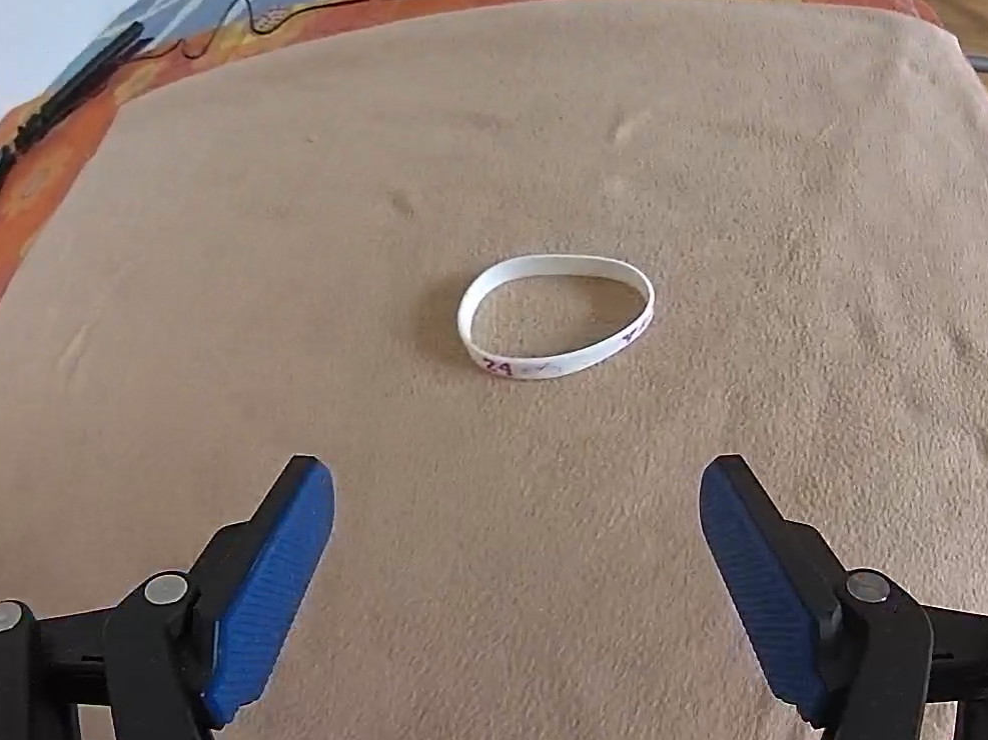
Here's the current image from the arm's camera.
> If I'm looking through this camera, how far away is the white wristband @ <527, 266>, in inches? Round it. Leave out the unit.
10
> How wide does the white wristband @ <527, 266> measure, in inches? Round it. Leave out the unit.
3
